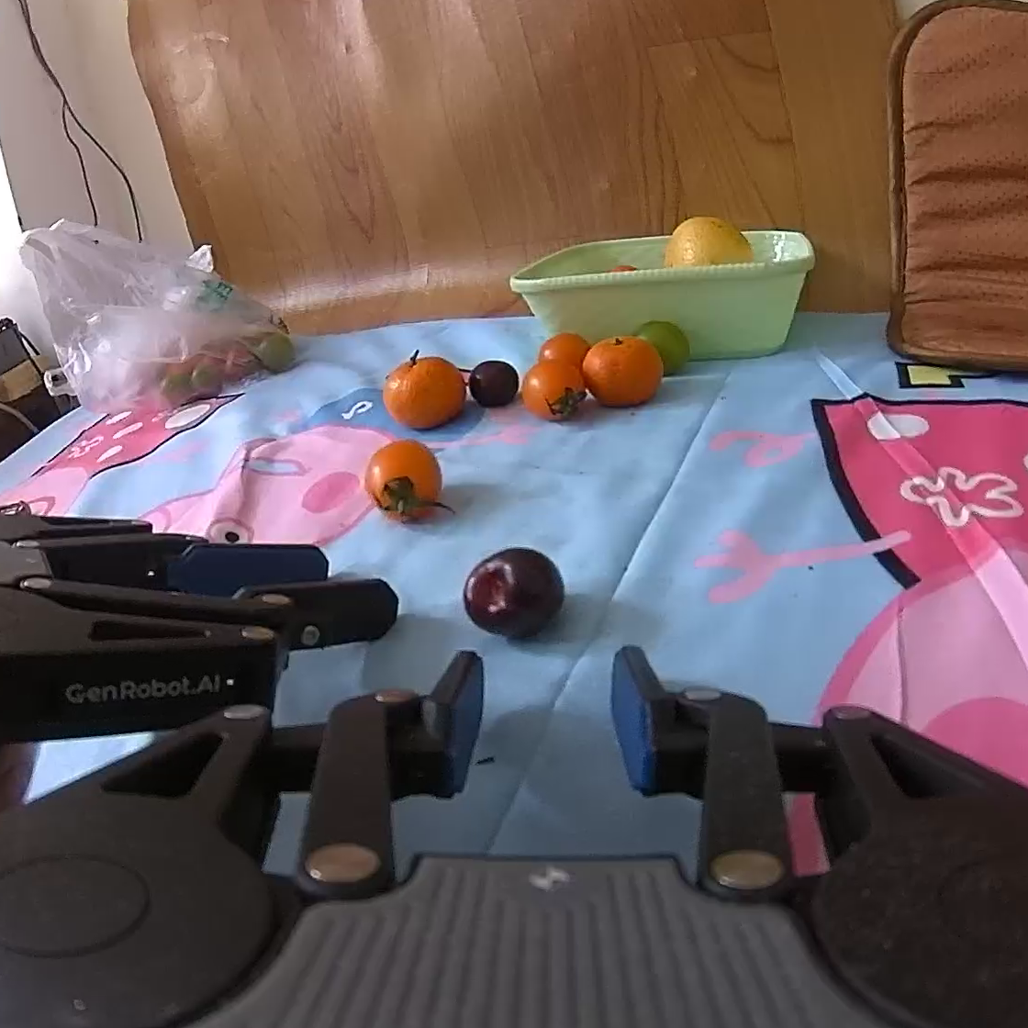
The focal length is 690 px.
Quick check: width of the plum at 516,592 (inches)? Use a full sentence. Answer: A gripper closing on the plum at 516,592 needs an opening of about 1.0 in.
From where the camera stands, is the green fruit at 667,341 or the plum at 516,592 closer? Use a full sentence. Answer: The nearer to the camera, of the green fruit at 667,341 and the plum at 516,592, is the plum.
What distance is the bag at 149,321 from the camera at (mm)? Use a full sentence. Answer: The distance from the camera to the bag at 149,321 is 475 mm.
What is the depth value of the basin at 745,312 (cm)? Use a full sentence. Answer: From where the picture was taken, the basin at 745,312 is about 33.2 cm away.
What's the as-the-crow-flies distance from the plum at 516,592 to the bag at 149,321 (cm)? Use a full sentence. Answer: As the crow flies, the plum at 516,592 to the bag at 149,321 is 46.6 cm.
